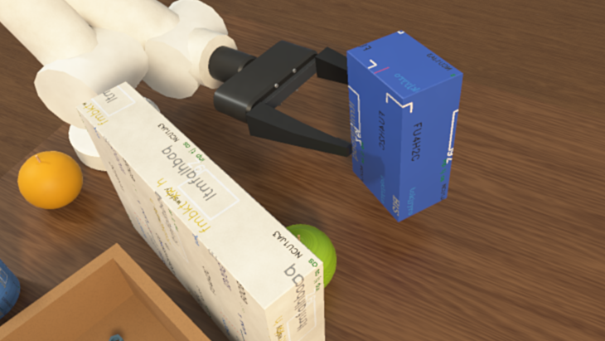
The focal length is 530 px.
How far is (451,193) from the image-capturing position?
647 millimetres

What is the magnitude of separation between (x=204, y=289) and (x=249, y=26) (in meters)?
0.554

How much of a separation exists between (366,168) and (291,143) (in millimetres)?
92

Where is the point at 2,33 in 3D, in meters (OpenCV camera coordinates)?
(-1.435, -0.653, 2.530)

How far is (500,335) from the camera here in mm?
524

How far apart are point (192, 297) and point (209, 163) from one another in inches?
7.88

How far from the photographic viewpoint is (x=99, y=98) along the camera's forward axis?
0.495 m

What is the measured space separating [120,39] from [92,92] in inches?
3.30

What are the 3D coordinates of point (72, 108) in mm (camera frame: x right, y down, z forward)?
(-273, -74, 628)

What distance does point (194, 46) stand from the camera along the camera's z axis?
0.659m

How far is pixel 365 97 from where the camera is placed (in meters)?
0.521

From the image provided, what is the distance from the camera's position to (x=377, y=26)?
2446 mm

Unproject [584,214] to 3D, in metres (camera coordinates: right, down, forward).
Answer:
(0.334, 0.052, 0.618)

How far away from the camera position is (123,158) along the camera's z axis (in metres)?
0.443

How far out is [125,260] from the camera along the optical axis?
20.25 inches

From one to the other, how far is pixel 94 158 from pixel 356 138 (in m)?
0.342

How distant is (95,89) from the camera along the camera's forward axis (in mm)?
595
